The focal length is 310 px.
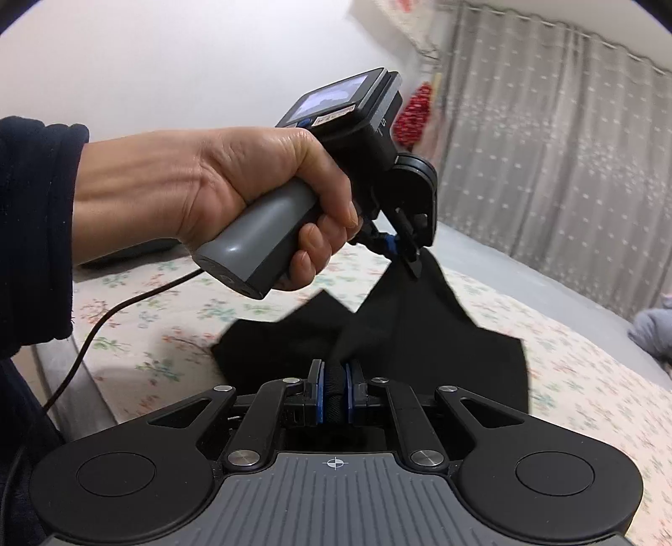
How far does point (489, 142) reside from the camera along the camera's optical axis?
6.546 feet

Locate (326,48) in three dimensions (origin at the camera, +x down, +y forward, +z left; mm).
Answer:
(-1370, 1378, 70)

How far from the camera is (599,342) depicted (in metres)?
0.643

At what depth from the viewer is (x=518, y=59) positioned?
64.96 inches

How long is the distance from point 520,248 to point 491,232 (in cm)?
26.5

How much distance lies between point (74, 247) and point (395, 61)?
8.034ft

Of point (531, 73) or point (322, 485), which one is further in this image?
point (531, 73)

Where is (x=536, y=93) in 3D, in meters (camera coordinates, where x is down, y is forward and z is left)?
(-1.491, 1.661, -1.486)

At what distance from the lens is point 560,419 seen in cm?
31.5

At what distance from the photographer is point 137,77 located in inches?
31.83

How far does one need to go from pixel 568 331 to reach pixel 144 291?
882 mm

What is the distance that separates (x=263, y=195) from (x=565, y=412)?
0.453m

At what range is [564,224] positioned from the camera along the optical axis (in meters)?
1.798

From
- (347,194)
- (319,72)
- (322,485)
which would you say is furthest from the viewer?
(319,72)

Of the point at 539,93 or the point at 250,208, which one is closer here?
the point at 250,208

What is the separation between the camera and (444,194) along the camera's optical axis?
230.3cm

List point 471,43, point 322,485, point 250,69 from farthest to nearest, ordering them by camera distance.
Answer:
point 471,43, point 250,69, point 322,485

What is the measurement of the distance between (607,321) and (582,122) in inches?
65.29

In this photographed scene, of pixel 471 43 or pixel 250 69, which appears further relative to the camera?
pixel 471 43

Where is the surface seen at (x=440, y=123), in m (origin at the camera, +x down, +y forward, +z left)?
(-1.335, 2.143, -0.810)

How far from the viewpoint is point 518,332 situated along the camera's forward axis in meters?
0.537

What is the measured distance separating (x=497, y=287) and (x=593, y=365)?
1.188ft

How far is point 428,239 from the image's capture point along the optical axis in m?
0.245
